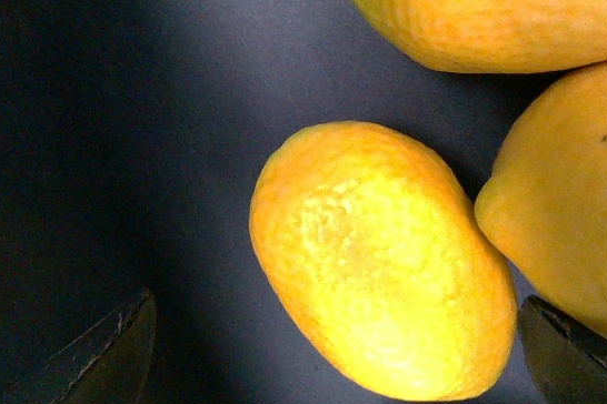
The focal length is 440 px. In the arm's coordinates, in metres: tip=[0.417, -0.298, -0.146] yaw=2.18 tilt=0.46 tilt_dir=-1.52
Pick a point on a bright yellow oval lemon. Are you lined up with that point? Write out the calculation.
Bright yellow oval lemon: pixel (384, 260)
Going straight down, the gripper lands at: (336, 307)
Error right in the picture ≈ 0.009 m
Error up in the picture ≈ 0.012 m
Picture right, in the arm's axes = (cos(yaw), sin(yaw)) = (cos(2.18), sin(2.18)) = (-0.572, 0.820)
Picture up, in the arm's axes = (-sin(yaw), cos(yaw)) = (-0.820, -0.572)
Move = error right · picture right + error up · picture up = 0.009 · (-0.572, 0.820) + 0.012 · (-0.820, -0.572) = (-0.015, 0.001) m
New position = tip + move = (0.417, -0.298) + (-0.015, 0.001) = (0.402, -0.297) m
Distance to move = √((-0.015)² + 0.001²) = 0.015 m
Lined up (within 0.02 m)? 0.015 < 0.02, so yes
